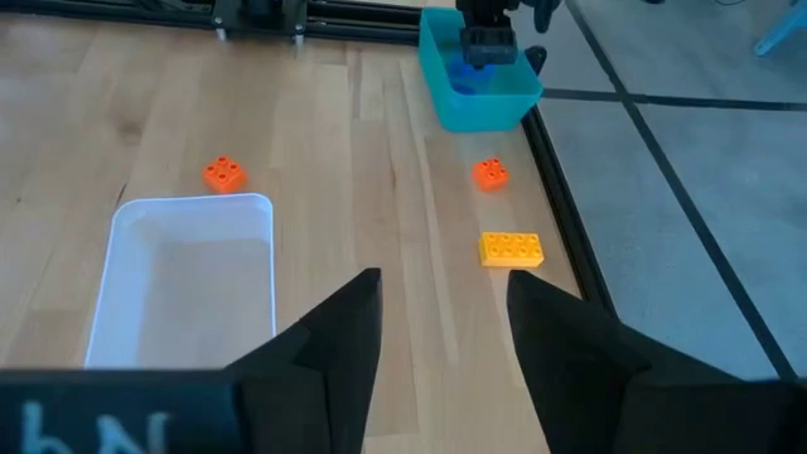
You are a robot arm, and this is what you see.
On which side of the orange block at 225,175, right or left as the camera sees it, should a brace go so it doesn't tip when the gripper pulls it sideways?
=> right
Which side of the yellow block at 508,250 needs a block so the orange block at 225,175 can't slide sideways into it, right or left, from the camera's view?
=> left
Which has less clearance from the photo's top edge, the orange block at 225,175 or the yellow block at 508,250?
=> the orange block
